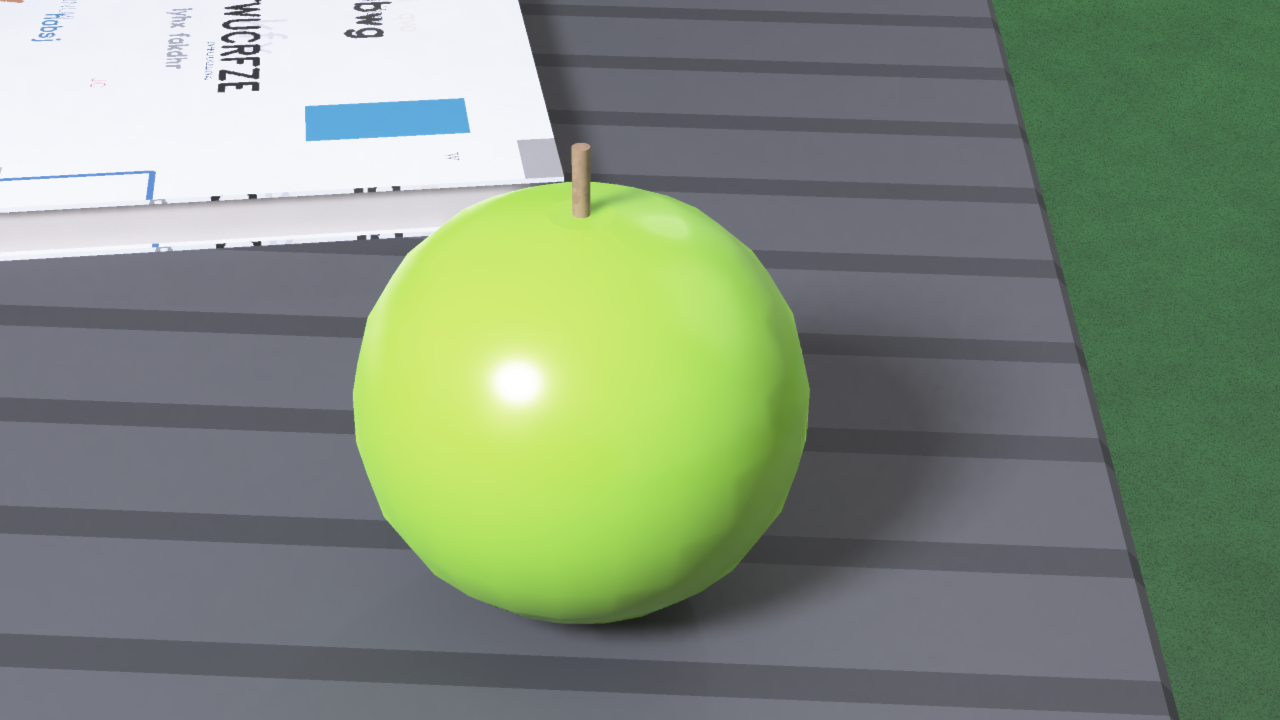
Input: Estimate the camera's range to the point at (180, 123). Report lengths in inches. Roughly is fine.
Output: That's 16 inches.
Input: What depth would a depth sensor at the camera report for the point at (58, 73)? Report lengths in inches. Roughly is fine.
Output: 17 inches, roughly.
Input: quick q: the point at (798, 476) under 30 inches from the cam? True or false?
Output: true
